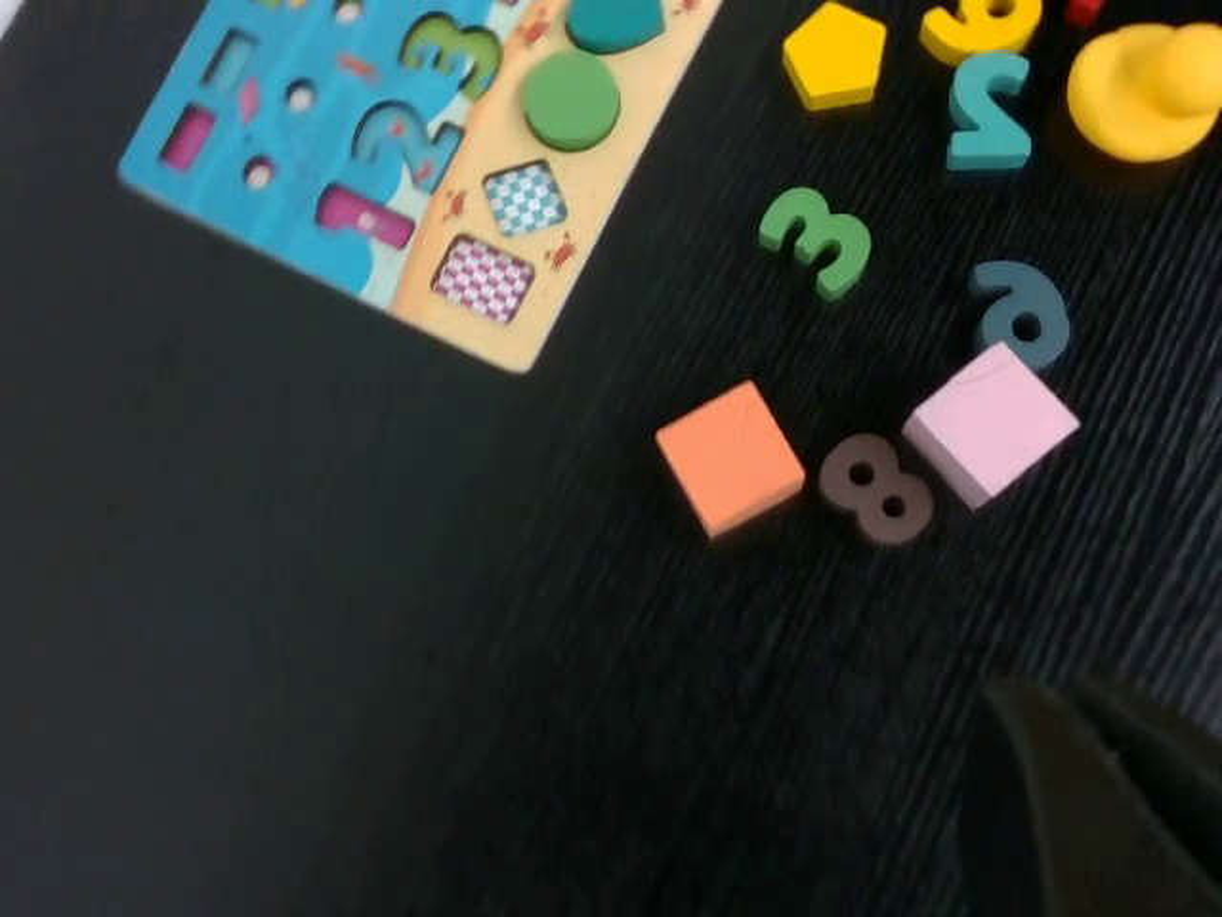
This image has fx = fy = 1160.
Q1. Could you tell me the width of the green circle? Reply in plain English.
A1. Around 0.037 meters across.

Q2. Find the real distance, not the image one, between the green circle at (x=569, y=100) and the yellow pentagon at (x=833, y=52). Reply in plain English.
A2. About 0.099 meters.

